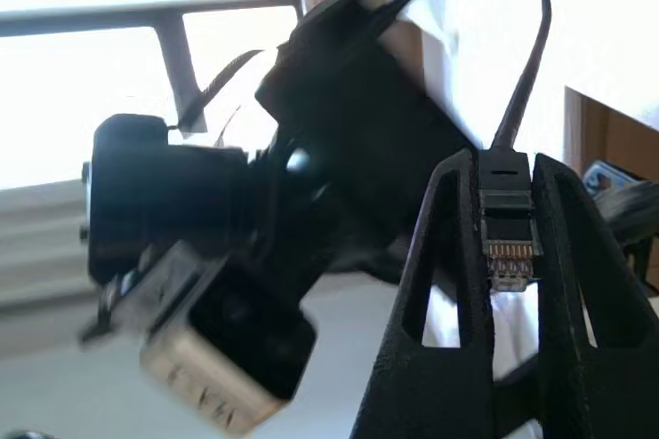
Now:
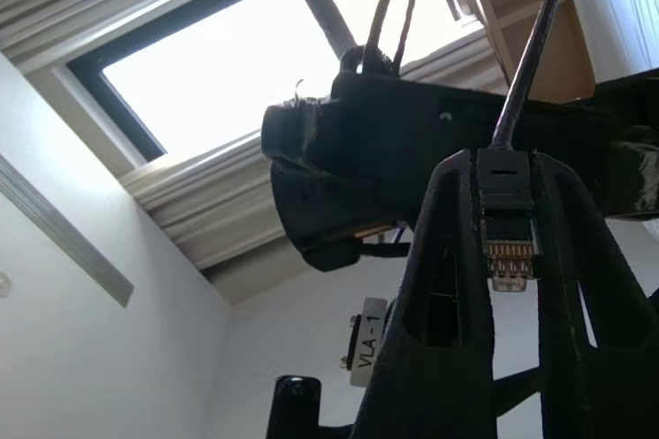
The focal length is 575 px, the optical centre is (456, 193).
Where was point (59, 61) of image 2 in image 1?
out of view
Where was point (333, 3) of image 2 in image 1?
[191, 64]
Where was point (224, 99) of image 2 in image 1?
[31, 127]
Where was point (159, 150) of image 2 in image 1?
out of view
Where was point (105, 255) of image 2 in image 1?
out of view
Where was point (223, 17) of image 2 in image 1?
[63, 43]
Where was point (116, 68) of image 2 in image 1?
out of view
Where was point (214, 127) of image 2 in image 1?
[6, 154]
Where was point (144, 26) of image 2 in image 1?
out of view
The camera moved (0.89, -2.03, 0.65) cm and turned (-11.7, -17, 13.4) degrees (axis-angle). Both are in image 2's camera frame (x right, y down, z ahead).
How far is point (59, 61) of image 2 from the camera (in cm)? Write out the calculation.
Same point in image 1: out of view, so can't triangulate
Depth ≈ 297.0 cm
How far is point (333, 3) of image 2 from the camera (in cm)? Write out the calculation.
Same point in image 1: (191, 64)
Lens distortion: small
Without the rotation = (191, 64) rotated by (11.7, 17, -13.4) degrees = (334, -3)
Disparity in y = -3 − 3 = -6 px, too small to triangulate
Depth ≈ 319.1 cm
